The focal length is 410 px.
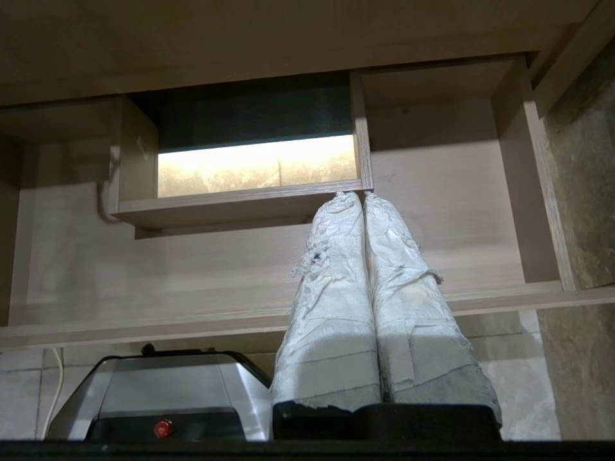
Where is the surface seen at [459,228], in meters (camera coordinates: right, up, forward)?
(0.255, 0.003, 0.684)

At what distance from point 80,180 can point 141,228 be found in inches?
6.05

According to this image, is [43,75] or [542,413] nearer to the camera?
[43,75]

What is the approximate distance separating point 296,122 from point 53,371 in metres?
0.76

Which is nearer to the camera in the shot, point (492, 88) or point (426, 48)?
point (426, 48)

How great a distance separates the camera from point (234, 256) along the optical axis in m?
0.71

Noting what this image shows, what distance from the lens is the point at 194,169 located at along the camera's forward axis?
792 millimetres

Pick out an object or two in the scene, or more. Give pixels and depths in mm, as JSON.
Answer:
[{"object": "drawer", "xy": [170, 274], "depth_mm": 716}]

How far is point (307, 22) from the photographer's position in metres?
0.49

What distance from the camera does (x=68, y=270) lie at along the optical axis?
736 mm

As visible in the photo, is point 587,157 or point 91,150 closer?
point 587,157

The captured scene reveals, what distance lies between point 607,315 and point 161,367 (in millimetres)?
724

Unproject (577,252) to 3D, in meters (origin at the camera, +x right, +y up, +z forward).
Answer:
(0.461, -0.038, 0.685)

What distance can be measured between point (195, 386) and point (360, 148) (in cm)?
46.2

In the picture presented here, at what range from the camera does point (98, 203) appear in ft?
2.48

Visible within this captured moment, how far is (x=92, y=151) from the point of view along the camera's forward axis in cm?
78.1

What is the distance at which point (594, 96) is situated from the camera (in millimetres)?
605

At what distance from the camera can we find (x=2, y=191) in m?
0.74
